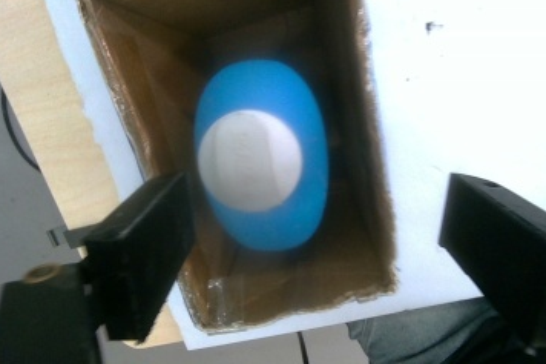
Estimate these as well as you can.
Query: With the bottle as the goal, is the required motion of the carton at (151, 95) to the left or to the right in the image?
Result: Right.
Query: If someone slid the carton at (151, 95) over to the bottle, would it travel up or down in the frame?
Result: Down.
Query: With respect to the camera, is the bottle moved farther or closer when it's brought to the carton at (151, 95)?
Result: Farther.
